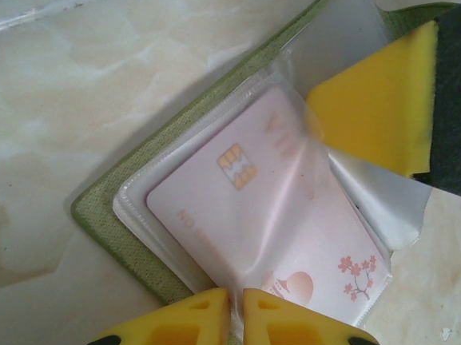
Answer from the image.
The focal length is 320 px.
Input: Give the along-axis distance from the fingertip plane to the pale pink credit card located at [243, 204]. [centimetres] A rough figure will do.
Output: 2 cm
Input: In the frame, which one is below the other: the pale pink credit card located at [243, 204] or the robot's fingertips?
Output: the robot's fingertips
